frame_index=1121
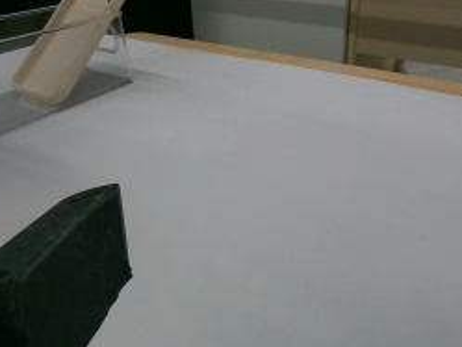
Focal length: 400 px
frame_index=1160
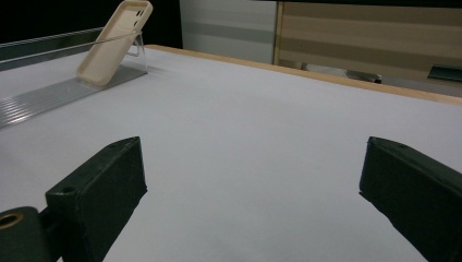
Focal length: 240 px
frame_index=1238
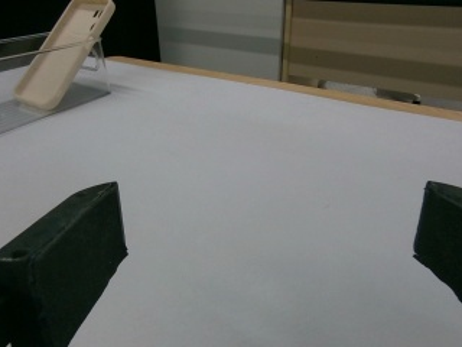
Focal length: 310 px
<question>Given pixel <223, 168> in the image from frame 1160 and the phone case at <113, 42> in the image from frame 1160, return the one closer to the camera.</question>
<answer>Pixel <223, 168> in the image from frame 1160 sits closer.</answer>
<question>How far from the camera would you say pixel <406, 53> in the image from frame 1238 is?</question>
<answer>That's 1237 millimetres.</answer>
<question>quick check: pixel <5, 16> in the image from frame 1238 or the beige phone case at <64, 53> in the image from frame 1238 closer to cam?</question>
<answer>The beige phone case at <64, 53> in the image from frame 1238 is the nearer one.</answer>
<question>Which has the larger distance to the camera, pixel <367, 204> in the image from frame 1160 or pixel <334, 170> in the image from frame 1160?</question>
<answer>Farther: pixel <334, 170> in the image from frame 1160</answer>
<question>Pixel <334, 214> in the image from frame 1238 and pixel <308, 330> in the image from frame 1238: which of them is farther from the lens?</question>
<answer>Pixel <334, 214> in the image from frame 1238 is further.</answer>
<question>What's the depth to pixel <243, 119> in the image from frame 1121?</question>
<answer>Roughly 357 millimetres.</answer>
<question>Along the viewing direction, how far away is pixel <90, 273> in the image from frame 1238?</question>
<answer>Looks like 75 millimetres.</answer>
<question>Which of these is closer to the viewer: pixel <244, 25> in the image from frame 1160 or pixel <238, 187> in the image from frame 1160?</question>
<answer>Pixel <238, 187> in the image from frame 1160 is closer.</answer>
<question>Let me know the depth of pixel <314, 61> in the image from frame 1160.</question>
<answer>Maybe 1434 millimetres.</answer>
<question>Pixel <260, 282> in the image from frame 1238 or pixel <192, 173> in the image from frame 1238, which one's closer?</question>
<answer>Going with pixel <260, 282> in the image from frame 1238.</answer>
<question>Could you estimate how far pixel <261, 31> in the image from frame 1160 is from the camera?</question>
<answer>It's about 1469 millimetres away.</answer>
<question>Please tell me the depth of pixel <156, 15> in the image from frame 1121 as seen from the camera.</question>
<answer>About 1500 millimetres from the camera.</answer>
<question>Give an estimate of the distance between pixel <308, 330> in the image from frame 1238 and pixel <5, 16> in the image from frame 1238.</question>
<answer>Estimated: 1298 millimetres.</answer>
